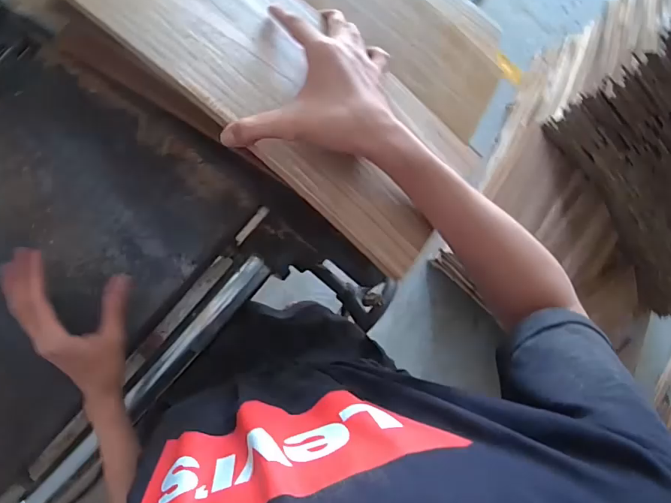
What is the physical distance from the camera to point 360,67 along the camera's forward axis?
1.167 feet

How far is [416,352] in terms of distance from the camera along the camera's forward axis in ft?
5.09

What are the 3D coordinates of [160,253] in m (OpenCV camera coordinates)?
(-0.208, 0.003, 0.525)

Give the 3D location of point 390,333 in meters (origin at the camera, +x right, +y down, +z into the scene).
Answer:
(0.186, 0.261, 1.479)

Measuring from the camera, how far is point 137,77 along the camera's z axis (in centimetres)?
51.6

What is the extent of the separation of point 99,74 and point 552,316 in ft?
1.89

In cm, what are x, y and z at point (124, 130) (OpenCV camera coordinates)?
(-25.7, -15.3, 51.6)

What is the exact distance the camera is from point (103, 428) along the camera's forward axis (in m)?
0.41

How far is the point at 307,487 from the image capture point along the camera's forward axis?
22.9 cm

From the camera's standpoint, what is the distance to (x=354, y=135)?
337 mm

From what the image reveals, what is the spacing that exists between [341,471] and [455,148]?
0.32 m

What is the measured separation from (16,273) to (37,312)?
0.05 metres

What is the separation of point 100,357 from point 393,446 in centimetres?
30.4

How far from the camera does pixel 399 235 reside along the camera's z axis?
0.39 m

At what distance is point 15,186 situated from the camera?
47.0 cm

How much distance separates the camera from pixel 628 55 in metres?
0.94
